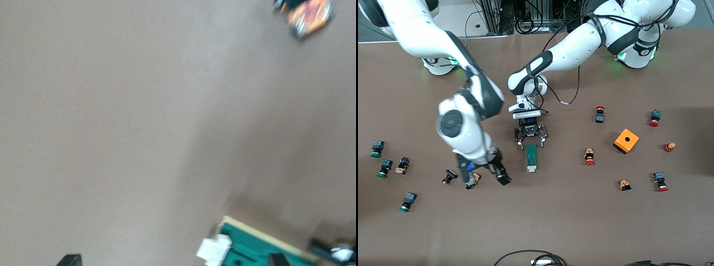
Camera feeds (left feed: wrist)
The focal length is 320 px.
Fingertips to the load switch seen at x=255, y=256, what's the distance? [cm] About 18.7 cm straight-line.
